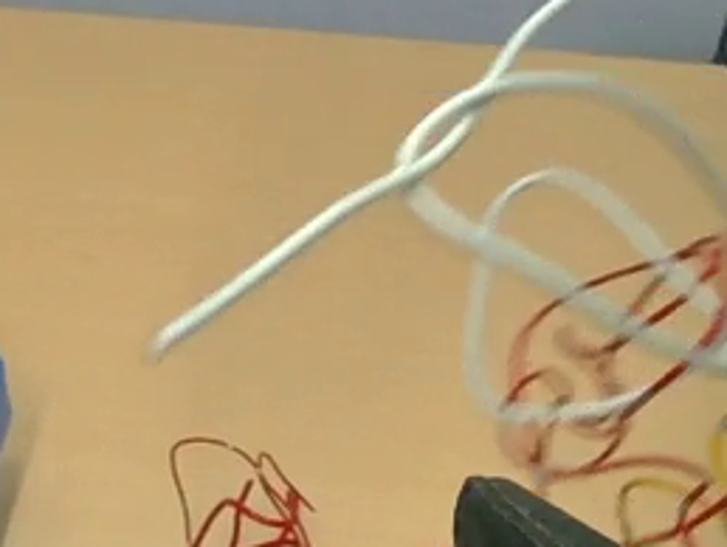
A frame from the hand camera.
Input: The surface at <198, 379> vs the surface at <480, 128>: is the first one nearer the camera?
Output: Yep
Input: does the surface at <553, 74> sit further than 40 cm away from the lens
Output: Yep
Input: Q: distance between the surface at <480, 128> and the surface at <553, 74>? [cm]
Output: 6.3
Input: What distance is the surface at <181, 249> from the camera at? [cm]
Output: 55.6
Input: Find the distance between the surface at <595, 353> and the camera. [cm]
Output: 52.4
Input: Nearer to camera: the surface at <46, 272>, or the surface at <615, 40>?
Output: surface at <46, 272>
